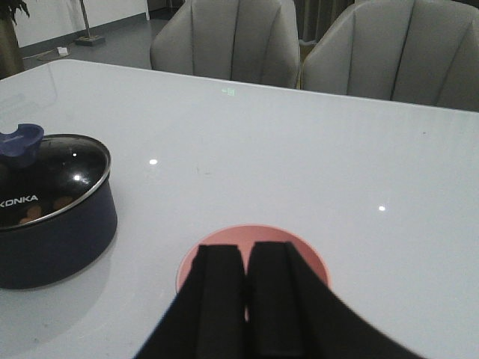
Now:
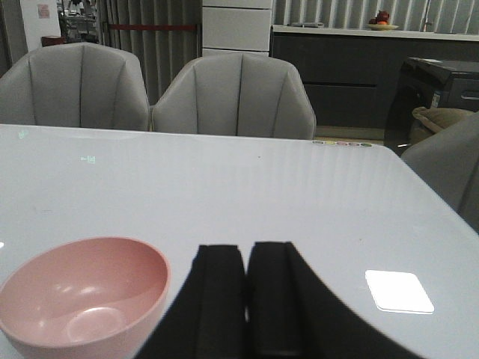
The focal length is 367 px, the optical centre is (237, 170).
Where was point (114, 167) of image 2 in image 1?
[265, 131]
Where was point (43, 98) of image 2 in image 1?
[201, 44]
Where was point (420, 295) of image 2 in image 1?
out of view
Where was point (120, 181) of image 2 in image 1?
[270, 148]
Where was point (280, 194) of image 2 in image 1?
[447, 187]
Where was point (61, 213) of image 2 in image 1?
[219, 178]
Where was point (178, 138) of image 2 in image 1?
[329, 100]
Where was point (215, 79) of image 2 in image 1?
[377, 27]
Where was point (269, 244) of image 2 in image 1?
on the gripper
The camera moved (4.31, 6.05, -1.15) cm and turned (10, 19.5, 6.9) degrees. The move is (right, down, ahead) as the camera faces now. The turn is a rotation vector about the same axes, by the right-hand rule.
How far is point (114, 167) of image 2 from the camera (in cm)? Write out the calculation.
In image 1: (265, 131)
Lens distortion: small
Without the rotation = (265, 131) rotated by (-10, -19.5, -6.9) degrees = (137, 200)
Parallax in y = 200 - 167 = 33 px
Pixels from centre = 200 - 170 = 30 px
Depth = (focal length · move down - pixels from centre · move ahead) / parallax = (367 · 6.05 - 30 · (-1.15)) / 33 = (2220.35 - (-34.5)) / 33 = 2254.85 / 33 = 68.3 cm
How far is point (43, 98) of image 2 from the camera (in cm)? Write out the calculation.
In image 1: (201, 44)
Lens distortion: small
Without the rotation = (201, 44) rotated by (-10, -19.5, -6.9) degrees = (57, 117)
Parallax in y = 117 - 98 = 19 px
Pixels from centre = 117 - 170 = -53 px
Depth = (focal length · move down - pixels from centre · move ahead) / parallax = (367 · 6.05 - (-53) · (-1.15)) / 19 = (2220.35 - 60.95) / 19 = 2159.4 / 19 = 113.7 cm
